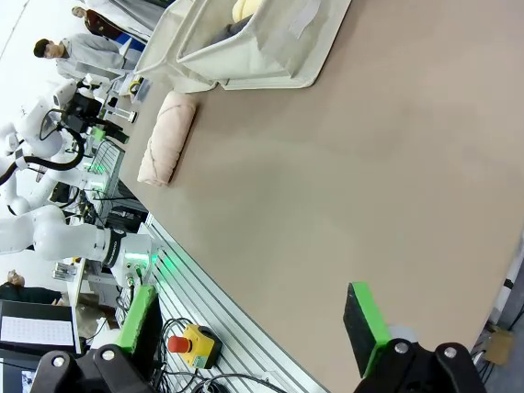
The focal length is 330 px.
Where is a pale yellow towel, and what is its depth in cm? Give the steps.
Pixel: (177, 110)
Edges: (151, 183), (183, 94)
Size in pixels = sqrt((183 - 151)^2 + (183 - 94)^2) = 95 px
Physical size: about 20.8 cm
Depth = focal length * physical size / size in pixels = 330 * 20.8 / 95 = 72.3 cm
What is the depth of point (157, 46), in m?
0.83
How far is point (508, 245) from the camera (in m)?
0.21
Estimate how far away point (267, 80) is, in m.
0.50
